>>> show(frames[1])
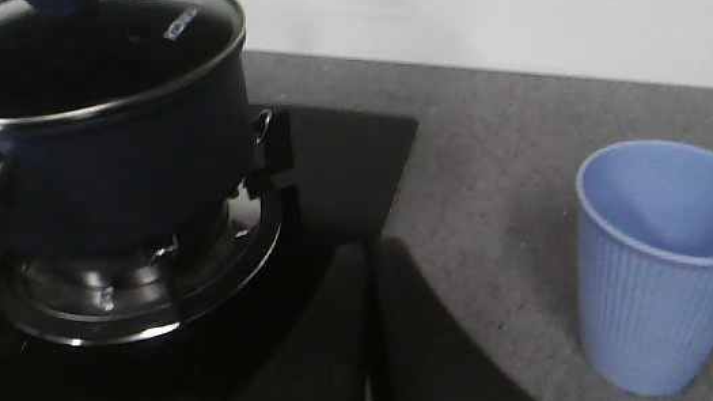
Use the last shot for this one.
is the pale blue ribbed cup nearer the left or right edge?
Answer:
right
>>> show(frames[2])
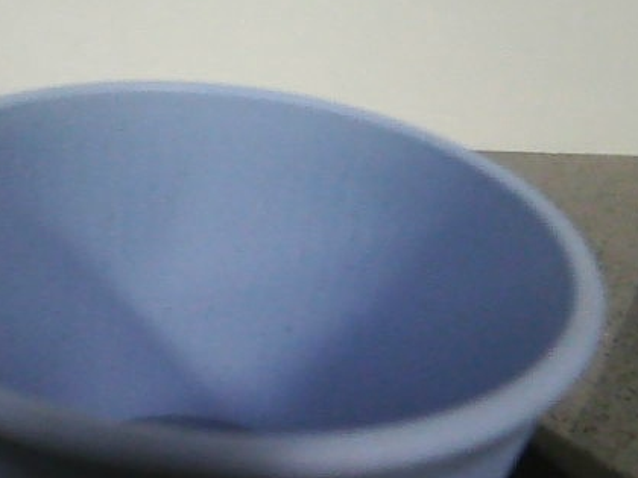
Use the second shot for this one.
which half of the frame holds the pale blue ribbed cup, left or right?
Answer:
left
